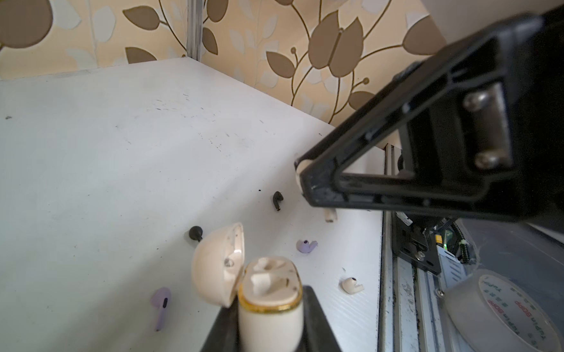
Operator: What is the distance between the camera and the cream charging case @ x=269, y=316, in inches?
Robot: 2.4 in.
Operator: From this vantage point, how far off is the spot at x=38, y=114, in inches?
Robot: 13.0 in.
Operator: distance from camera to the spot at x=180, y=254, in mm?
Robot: 239 mm.
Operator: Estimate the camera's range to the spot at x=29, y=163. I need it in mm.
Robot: 262 mm.
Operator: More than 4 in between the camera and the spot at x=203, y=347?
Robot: Nope.
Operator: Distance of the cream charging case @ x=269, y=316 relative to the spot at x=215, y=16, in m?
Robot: 0.859 m.
